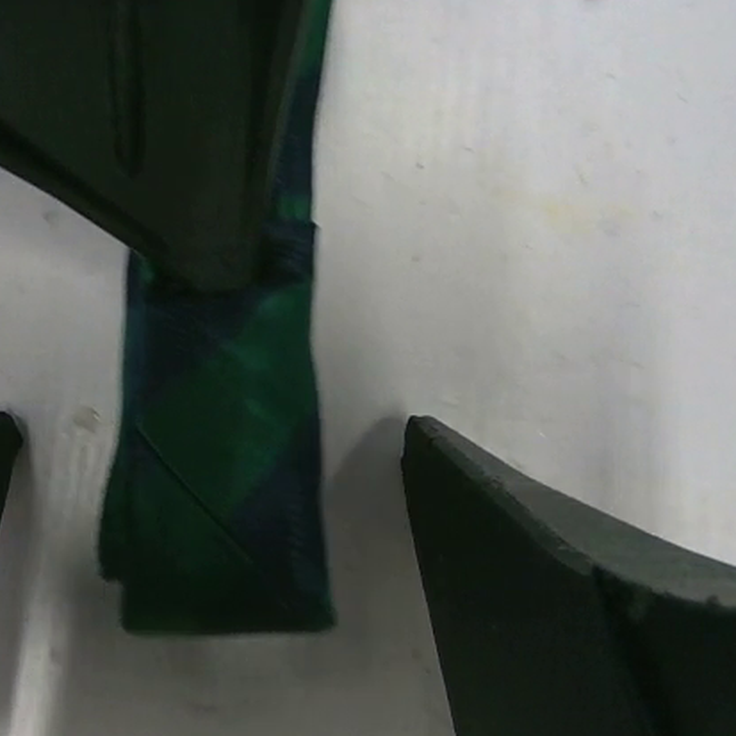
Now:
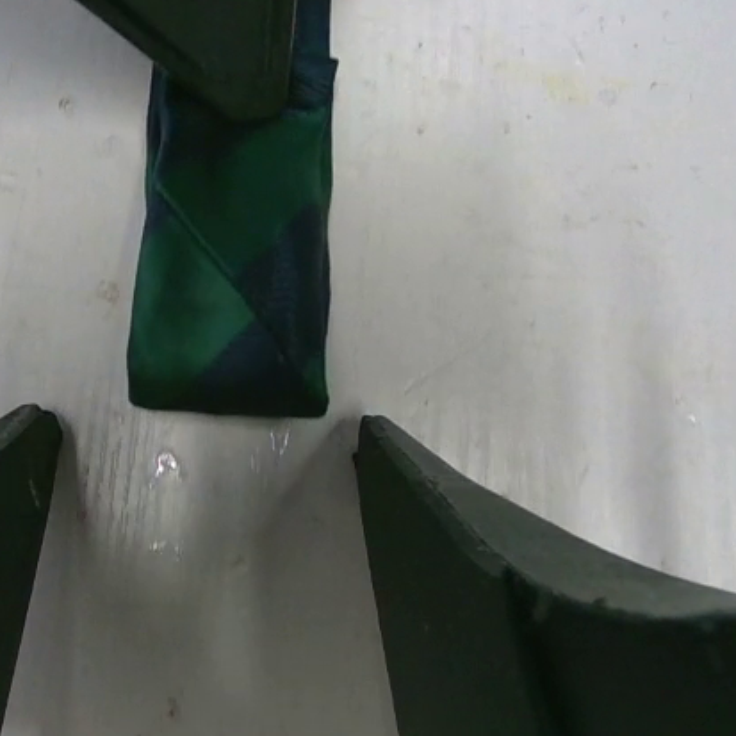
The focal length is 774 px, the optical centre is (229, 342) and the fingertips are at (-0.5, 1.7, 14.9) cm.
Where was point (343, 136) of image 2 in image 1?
[333, 266]
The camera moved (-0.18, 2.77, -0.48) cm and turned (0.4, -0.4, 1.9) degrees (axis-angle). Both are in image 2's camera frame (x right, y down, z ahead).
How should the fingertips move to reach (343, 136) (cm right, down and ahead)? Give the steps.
Match in image 1: (333, 266)
Lens distortion: small
With the camera's turn undone = (333, 266) rotated by (-0.4, 0.4, -1.9) degrees = (336, 268)
Disparity in y = 268 - 136 = 132 px
Pixels from centre = 268 - 342 = -74 px
Depth = (focal length · move down - pixels from centre · move ahead) / disparity = (774 · 2.77 - (-74) · (-0.48)) / 132 = (2143.98 - 35.52) / 132 = 2108.46 / 132 = 16.0 cm
Right of the camera = (x - centre x) · depth / focal length = (343 - 229) · 16.0 / 774 = 2.4 cm
Down from the camera = (y - centre y) · depth / focal length = (136 - 342) · 16.0 / 774 = -4.3 cm
From the fingertips = (right, down, depth) - fingertips = (2.4, -4.3, 16.0) - (-0.5, 1.7, 14.9) = (2.9, -6.0, 1.1) cm
If I closed now, would that point be between the fingertips? no
